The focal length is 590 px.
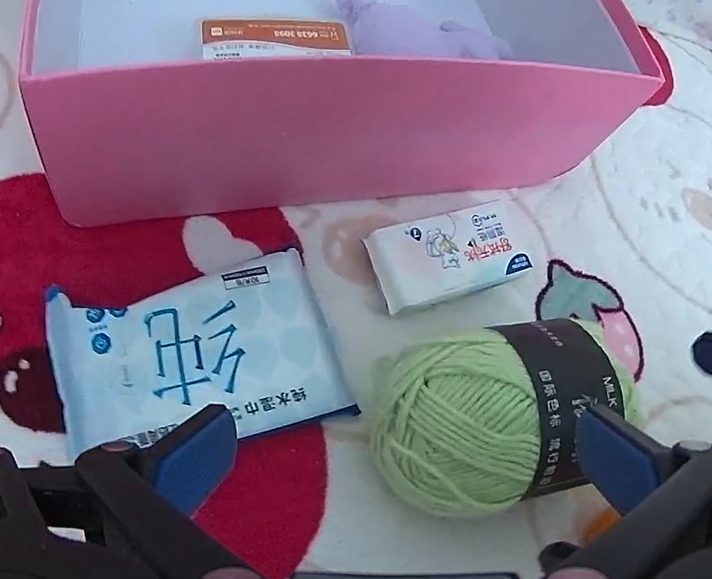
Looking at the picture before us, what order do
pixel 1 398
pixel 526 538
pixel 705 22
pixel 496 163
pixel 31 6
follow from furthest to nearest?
pixel 705 22 > pixel 496 163 > pixel 526 538 > pixel 1 398 > pixel 31 6

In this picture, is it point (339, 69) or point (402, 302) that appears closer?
point (339, 69)

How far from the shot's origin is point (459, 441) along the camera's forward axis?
0.203m

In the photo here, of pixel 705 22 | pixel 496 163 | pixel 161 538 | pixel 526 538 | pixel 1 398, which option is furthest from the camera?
pixel 705 22

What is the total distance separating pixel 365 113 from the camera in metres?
0.230

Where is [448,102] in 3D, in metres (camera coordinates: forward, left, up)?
(0.234, -0.038, 0.078)

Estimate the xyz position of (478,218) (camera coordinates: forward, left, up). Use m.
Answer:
(0.298, -0.063, 0.037)

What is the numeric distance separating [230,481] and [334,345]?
79 mm

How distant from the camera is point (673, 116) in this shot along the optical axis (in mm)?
410

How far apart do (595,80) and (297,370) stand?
0.607 feet

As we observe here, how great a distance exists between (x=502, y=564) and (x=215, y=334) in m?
0.164

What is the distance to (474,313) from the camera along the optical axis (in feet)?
0.971

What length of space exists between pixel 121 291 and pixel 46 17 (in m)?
0.124

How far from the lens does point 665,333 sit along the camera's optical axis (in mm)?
320

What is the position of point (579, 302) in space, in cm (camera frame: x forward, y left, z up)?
(31.4, -12.5, -0.8)

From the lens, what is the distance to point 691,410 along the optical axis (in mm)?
301

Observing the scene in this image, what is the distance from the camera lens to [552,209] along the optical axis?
33.6 cm

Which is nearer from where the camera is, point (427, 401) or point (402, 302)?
point (427, 401)

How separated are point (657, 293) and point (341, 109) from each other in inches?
9.14

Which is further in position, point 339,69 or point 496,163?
point 496,163

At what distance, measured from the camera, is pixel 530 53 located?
1.128ft

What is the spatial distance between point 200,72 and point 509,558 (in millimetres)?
239

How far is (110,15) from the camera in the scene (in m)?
0.306
